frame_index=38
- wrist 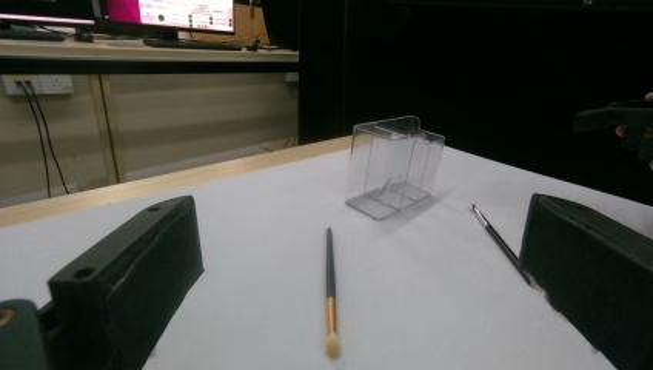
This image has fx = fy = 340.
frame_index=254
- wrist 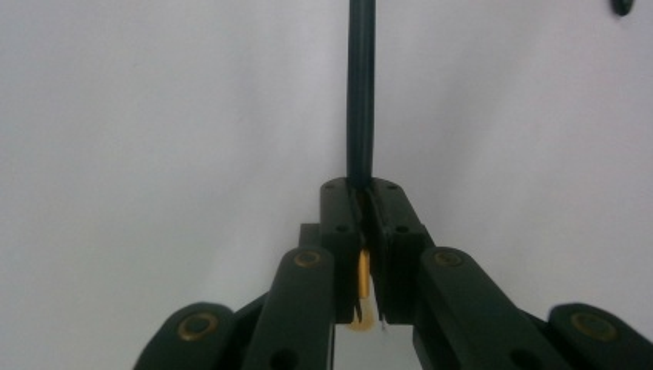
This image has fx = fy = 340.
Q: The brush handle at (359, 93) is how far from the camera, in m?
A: 0.079 m
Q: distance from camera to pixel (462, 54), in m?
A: 0.145 m
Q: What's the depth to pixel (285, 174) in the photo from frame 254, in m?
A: 0.142 m
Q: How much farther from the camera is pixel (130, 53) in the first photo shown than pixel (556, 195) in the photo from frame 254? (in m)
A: 1.053 m
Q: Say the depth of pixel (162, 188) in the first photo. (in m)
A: 0.458 m
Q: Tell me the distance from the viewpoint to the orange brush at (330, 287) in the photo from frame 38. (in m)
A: 0.273 m
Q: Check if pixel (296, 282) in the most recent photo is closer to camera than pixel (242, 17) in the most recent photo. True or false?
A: true
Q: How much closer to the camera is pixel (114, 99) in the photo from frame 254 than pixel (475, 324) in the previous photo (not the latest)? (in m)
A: 0.130 m
